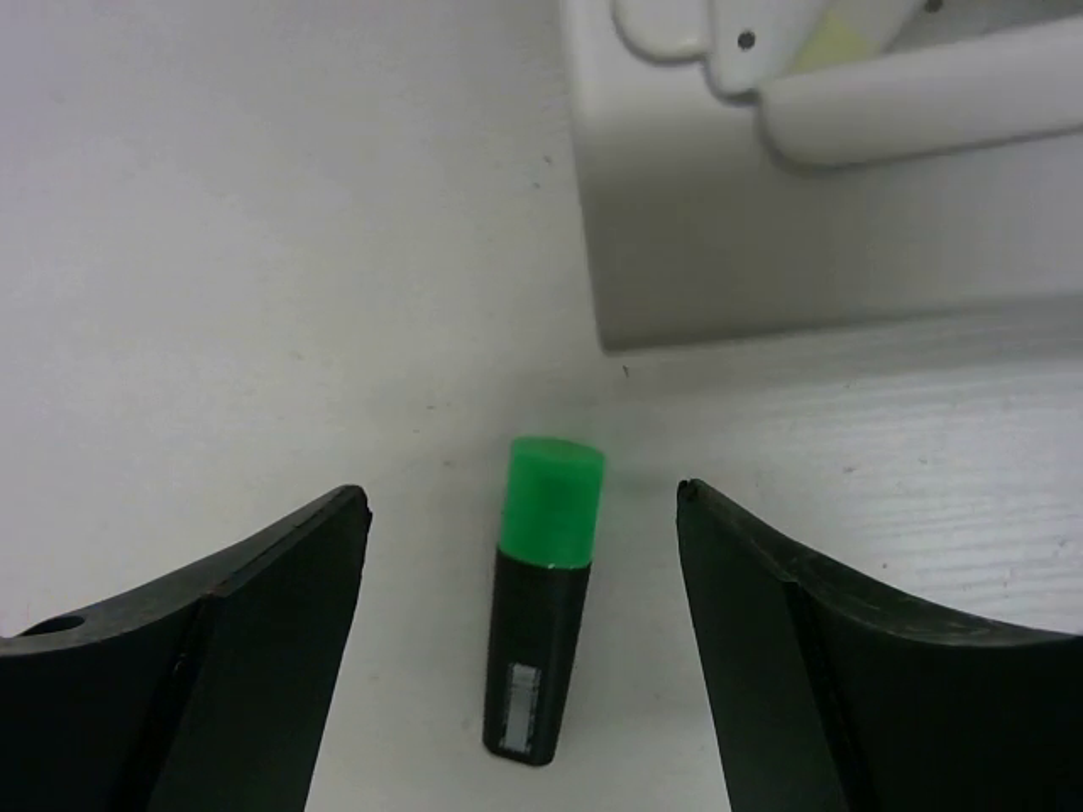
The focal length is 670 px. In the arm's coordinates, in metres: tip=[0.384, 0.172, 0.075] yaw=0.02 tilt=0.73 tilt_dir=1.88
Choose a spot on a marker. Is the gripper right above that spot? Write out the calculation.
Marker: pixel (554, 474)
Going straight down, the gripper lands at: (555, 461)
Offset right in the image ≈ 0.000 m
Offset up in the image ≈ -0.003 m
Image right, in the arm's axes = (cos(yaw), sin(yaw)) = (cos(0.02), sin(0.02)) = (1.000, 0.020)
Image up, in the arm's axes = (-sin(yaw), cos(yaw)) = (-0.020, 1.000)
Move = offset right × image right + offset up × image up = 0.000 × (1.000, 0.020) + (-0.003) × (-0.020, 1.000) = (0.000, -0.003) m
New position = tip + move = (0.384, 0.172) + (0.000, -0.003) = (0.384, 0.169) m
Distance to move = √(0.000² + (-0.003)²) = 0.003 m
Lined up (within 0.02 m)? 0.003 < 0.02, so yes
